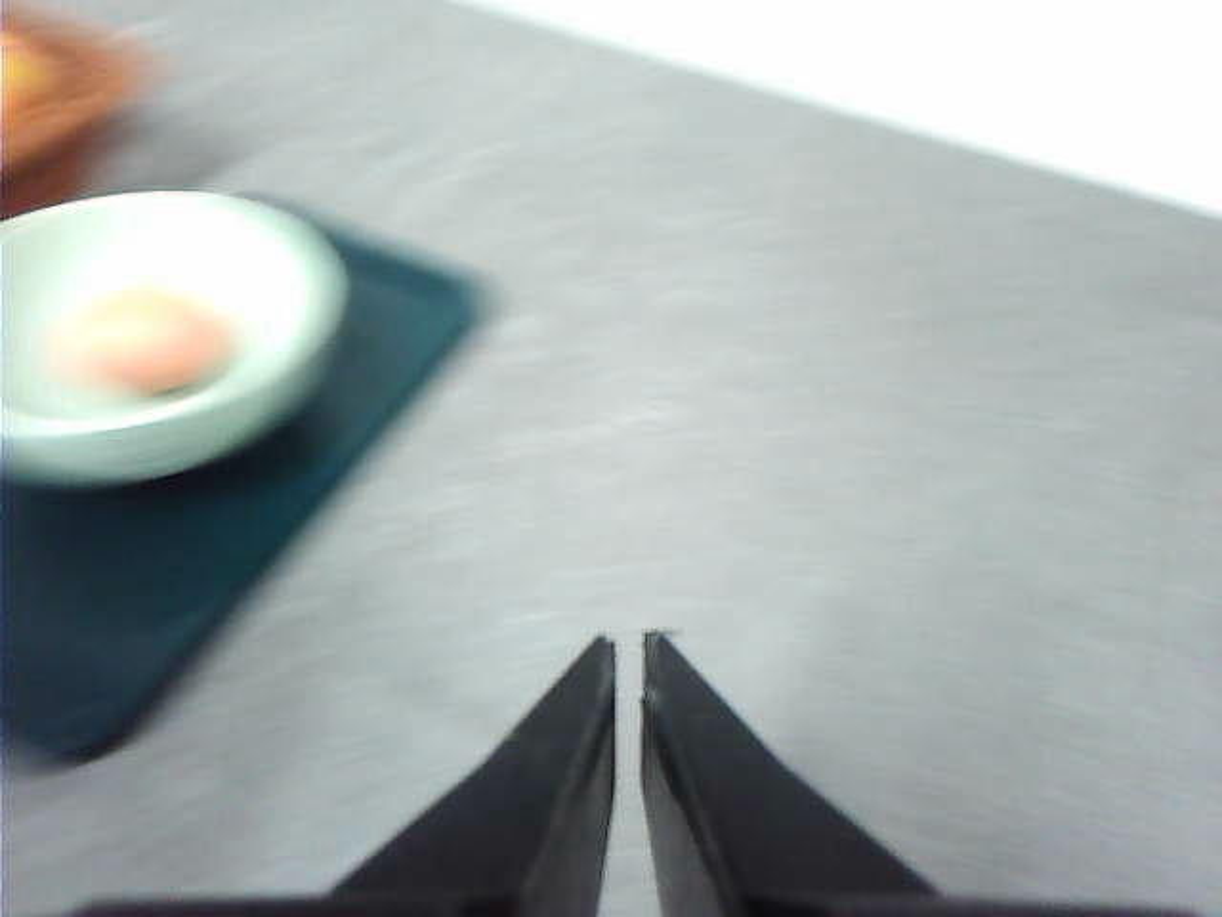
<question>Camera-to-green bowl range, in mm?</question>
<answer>About 349 mm</answer>
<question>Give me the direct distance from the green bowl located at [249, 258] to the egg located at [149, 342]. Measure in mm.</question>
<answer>About 55 mm</answer>
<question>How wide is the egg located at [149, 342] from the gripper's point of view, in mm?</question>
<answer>About 42 mm</answer>
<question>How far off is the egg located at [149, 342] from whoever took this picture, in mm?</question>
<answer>About 356 mm</answer>
